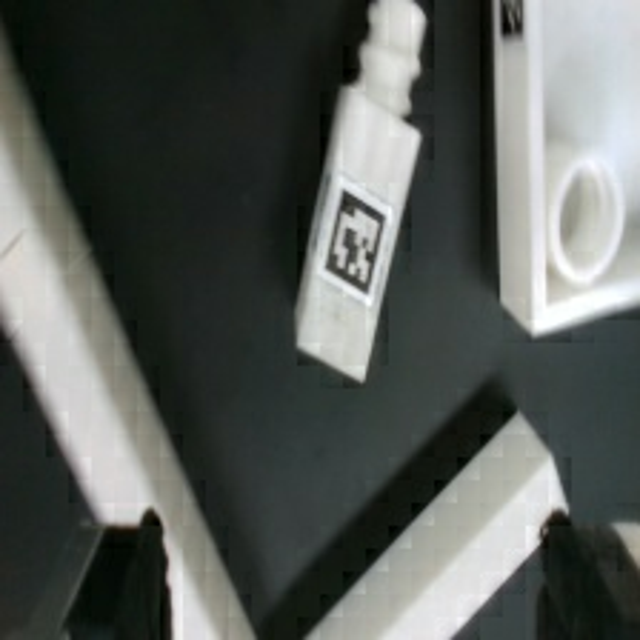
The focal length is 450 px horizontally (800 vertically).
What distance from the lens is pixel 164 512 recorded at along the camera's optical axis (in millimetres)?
191

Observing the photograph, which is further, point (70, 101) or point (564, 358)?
point (564, 358)

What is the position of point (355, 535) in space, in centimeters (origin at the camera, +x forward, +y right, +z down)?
(23.3, 1.6, 6.4)

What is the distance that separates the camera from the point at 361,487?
22.9 cm

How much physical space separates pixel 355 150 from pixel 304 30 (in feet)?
0.143

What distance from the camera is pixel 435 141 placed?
20.9 cm

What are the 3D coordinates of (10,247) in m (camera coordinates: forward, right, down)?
(0.168, -0.117, -0.014)

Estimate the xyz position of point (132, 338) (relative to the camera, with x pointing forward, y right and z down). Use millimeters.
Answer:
(208, -88, 6)

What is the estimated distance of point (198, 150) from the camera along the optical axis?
0.200m

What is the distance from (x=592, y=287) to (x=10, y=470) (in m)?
0.267

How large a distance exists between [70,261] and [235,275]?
0.067 meters

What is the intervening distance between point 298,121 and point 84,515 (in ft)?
0.481

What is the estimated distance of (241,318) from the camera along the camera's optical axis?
0.694 ft

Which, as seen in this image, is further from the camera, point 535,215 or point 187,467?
point 187,467

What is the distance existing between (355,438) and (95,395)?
11.7 centimetres

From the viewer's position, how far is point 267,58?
0.647 feet

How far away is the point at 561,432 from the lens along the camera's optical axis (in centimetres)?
23.7

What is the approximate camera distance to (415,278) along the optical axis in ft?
0.712

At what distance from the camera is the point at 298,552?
23.1 cm

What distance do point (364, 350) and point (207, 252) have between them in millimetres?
77
